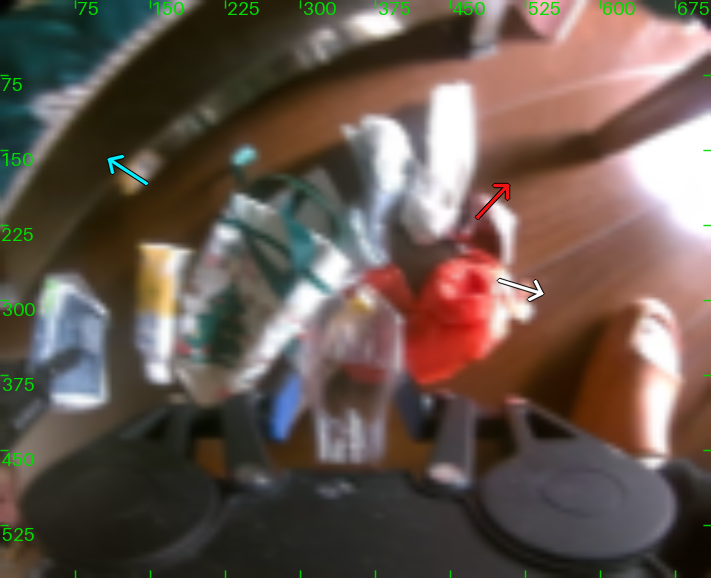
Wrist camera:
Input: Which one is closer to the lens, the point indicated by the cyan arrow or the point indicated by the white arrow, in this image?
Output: The point indicated by the cyan arrow
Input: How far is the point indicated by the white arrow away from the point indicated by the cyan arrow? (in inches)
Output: Approximately 14.1 in
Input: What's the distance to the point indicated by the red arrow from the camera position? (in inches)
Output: Approximately 9.5 in
